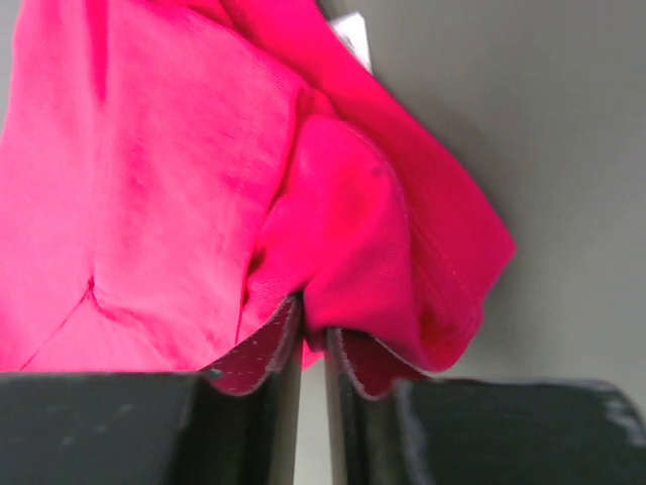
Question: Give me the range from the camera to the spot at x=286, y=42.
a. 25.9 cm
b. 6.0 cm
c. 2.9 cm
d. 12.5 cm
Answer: d. 12.5 cm

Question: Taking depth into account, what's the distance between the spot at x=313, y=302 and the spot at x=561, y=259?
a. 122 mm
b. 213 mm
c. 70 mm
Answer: c. 70 mm

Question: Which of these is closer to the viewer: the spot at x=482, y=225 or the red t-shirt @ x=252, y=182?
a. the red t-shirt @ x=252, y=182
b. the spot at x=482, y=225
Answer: b. the spot at x=482, y=225

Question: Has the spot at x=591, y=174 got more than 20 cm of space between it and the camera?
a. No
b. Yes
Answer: a. No

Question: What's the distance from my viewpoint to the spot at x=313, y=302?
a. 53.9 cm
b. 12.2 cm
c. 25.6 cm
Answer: b. 12.2 cm

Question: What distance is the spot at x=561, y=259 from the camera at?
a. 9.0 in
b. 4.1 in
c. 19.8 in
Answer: b. 4.1 in

